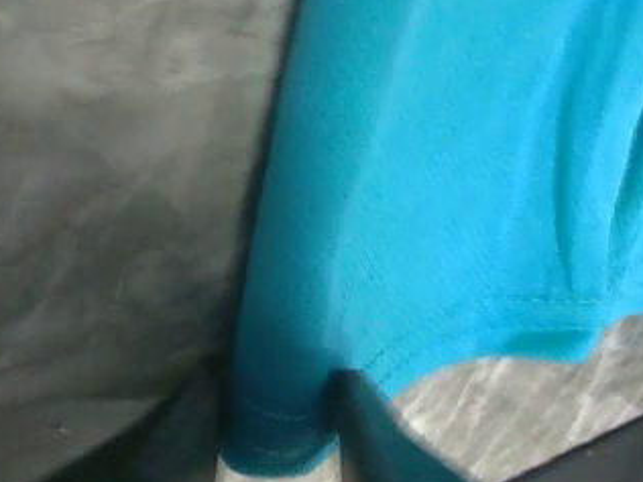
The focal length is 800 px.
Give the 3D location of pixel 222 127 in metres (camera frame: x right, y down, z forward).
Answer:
(-0.015, -0.017, 0.121)

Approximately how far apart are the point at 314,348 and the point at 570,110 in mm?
77

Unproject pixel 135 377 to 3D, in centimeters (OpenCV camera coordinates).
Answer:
(-3.2, 2.4, 13.6)

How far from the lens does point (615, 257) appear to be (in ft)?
0.676

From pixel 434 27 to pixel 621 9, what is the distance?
55 mm

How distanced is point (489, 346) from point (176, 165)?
0.093 m

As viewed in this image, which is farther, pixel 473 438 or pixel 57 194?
pixel 473 438

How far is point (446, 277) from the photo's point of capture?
0.534 ft

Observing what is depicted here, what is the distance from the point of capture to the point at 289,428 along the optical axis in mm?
143

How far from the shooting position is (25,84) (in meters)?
0.098

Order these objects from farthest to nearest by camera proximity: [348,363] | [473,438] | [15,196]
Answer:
1. [473,438]
2. [348,363]
3. [15,196]

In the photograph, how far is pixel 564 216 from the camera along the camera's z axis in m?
0.181

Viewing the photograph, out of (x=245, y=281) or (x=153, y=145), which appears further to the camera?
(x=245, y=281)

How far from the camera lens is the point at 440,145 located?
14.6 centimetres

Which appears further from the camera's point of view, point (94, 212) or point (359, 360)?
point (359, 360)

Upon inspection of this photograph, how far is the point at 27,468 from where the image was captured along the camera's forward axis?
0.131 meters

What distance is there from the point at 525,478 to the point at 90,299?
9.10 inches

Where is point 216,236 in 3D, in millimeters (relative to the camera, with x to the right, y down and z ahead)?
(-17, -1, 132)

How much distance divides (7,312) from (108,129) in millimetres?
30

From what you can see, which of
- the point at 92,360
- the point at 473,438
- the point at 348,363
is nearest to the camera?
the point at 92,360

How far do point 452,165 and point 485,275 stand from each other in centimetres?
3.1

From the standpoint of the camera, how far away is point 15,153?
101mm

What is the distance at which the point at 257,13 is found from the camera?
115 millimetres
